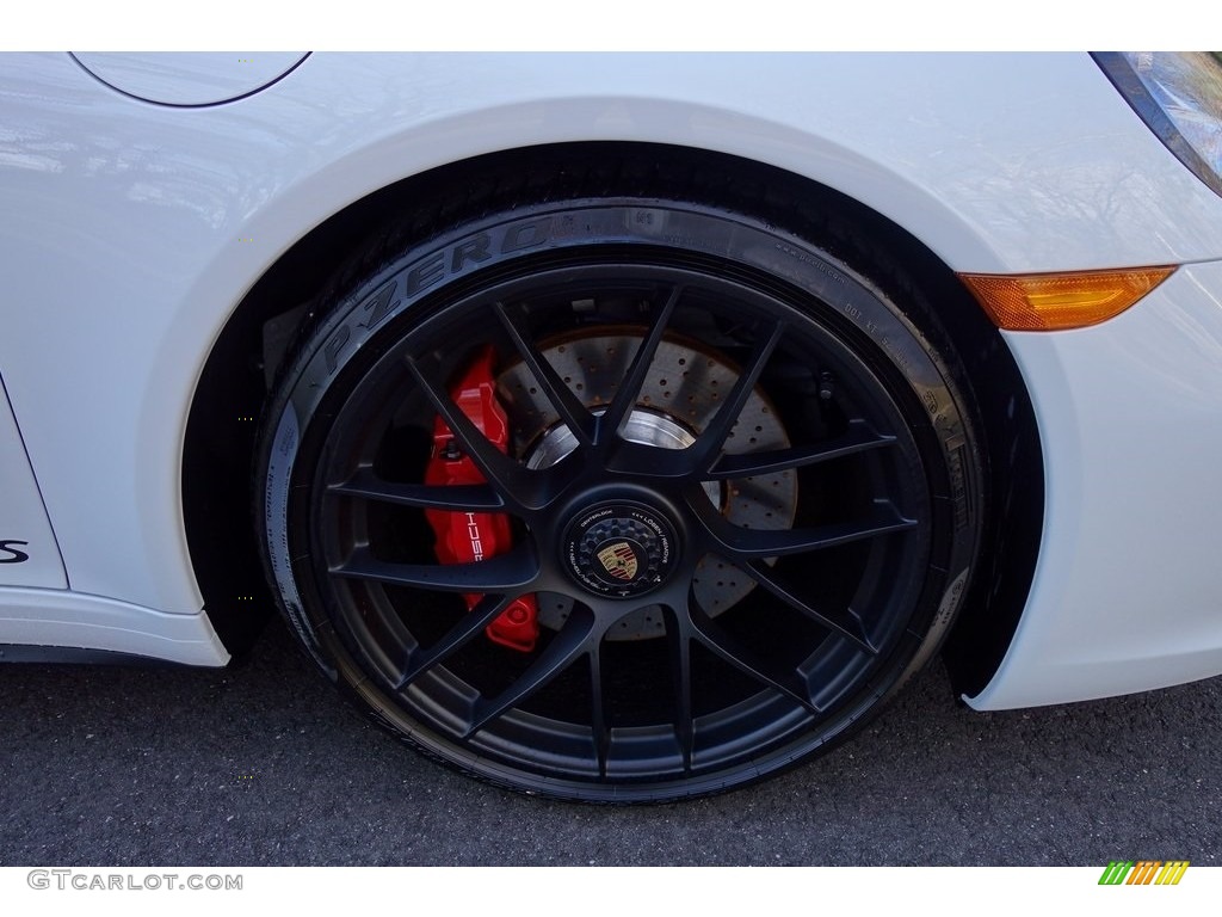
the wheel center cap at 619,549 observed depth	128 centimeters
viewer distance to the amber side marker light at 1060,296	114 centimeters
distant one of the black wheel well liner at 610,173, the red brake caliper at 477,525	the red brake caliper
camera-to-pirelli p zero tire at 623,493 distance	126 centimeters
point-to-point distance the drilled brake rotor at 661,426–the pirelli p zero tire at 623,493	13 centimeters
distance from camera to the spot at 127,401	120 centimeters
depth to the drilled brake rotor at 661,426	136 centimeters
